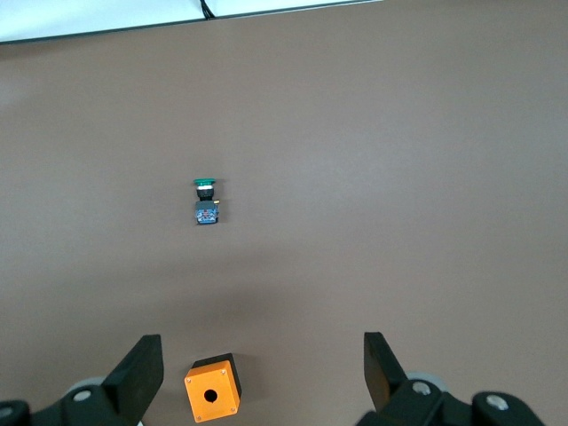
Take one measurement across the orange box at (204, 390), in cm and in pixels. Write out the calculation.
Actual size ~ 8.5 cm
Edge pixels: (187, 395), (238, 382)
Apparent size = sqrt((238 - 187)**2 + (395 - 382)**2) = 53 px
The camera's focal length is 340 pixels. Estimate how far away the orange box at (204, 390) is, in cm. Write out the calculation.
Distance from the camera = focal length * actual size / apparent size = 340 * 8.5 / 53 = 54.5 cm
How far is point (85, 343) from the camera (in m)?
0.627
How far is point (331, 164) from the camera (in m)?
0.614
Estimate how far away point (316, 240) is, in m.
0.618
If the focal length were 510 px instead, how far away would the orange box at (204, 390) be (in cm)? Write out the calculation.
Distance from the camera = focal length * actual size / apparent size = 510 * 8.5 / 53 = 81.8 cm
